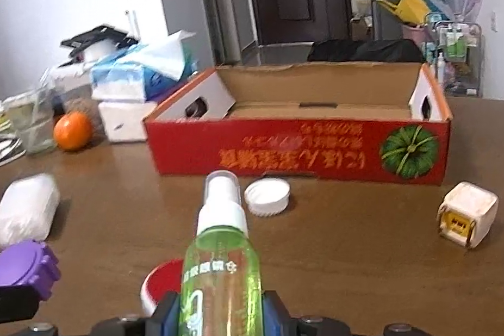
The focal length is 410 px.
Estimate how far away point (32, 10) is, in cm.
284.5
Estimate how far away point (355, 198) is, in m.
0.375
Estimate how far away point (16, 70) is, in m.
3.246
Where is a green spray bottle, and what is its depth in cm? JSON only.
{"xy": [219, 302], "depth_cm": 12.5}
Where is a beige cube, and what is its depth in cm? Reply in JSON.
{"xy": [466, 215], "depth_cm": 27.6}
